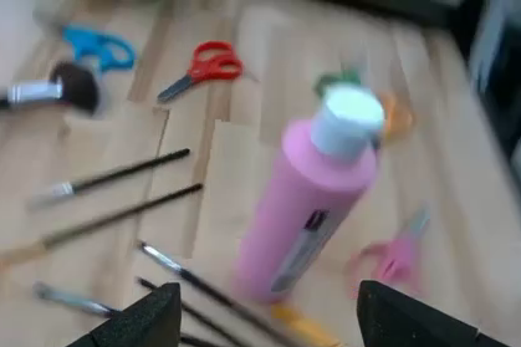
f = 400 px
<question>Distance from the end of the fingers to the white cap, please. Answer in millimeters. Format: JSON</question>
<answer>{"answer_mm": 96}</answer>
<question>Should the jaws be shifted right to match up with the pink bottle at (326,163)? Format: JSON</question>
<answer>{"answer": true}</answer>
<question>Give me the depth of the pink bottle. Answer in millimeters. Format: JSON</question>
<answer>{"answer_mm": 186}</answer>
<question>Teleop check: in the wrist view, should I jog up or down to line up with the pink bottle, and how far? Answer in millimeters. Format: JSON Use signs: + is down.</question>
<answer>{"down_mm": -19}</answer>
